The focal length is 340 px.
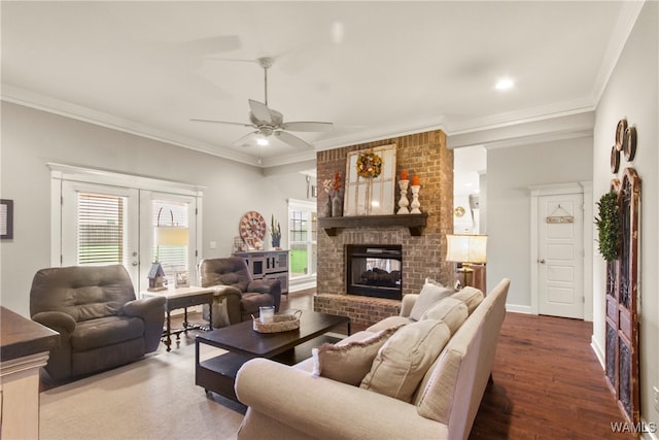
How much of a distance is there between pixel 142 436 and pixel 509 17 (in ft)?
12.2

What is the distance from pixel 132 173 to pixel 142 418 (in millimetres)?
3416

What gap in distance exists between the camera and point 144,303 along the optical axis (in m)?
3.35

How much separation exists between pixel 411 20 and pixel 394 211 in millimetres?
2650

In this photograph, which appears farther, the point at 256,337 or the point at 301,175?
the point at 301,175

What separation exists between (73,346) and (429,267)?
3877 mm

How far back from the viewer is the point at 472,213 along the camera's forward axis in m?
10.8

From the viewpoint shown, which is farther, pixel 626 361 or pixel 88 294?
pixel 88 294

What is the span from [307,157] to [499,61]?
12.0ft

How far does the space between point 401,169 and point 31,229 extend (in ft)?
14.7

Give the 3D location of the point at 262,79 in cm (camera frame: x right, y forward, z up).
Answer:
(-67, 335, 140)

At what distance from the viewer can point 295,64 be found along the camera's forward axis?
3045mm

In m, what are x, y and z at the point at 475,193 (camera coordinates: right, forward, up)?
(4.58, 10.55, 0.84)

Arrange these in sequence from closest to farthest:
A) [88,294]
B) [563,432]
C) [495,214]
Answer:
[563,432], [88,294], [495,214]

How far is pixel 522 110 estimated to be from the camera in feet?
13.3

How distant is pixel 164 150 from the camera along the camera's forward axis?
16.6 ft

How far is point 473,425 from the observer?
88.2 inches

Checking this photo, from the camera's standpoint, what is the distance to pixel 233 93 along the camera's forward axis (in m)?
3.66

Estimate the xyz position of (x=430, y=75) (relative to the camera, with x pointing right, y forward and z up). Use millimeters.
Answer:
(982, 3248, 1395)

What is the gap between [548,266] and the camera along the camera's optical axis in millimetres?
5238

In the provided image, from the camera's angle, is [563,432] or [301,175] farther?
[301,175]

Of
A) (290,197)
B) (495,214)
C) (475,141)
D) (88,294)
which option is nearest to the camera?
(88,294)

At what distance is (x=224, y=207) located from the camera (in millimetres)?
6008
